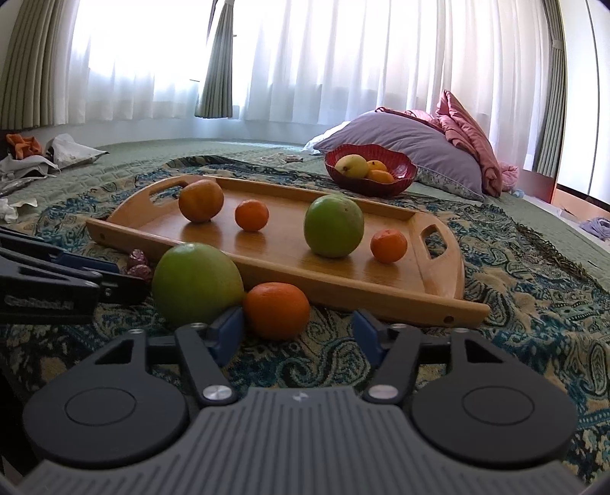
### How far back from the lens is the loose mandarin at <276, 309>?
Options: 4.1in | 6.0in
6.0in

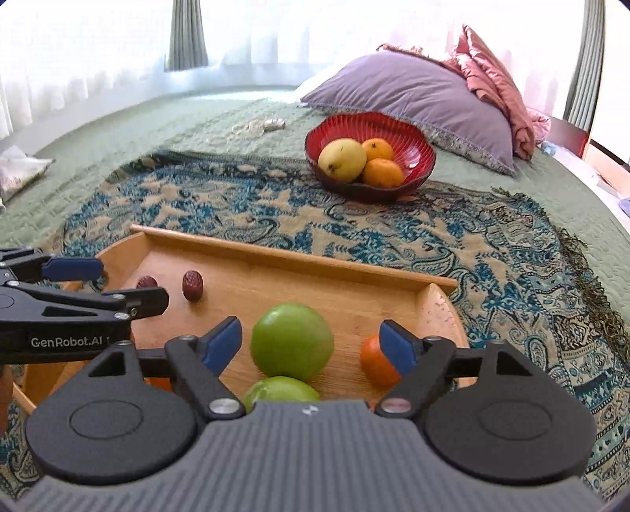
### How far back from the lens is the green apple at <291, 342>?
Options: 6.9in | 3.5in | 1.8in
6.9in

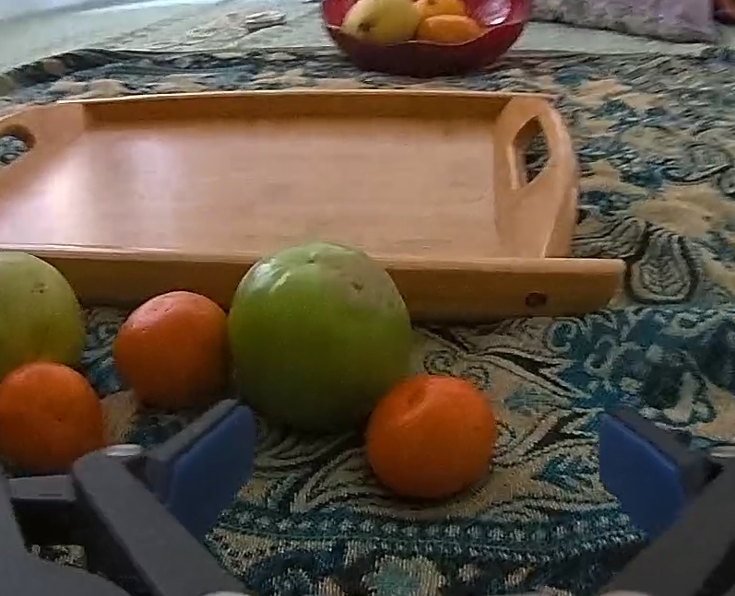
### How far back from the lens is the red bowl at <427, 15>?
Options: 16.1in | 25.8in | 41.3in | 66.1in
25.8in

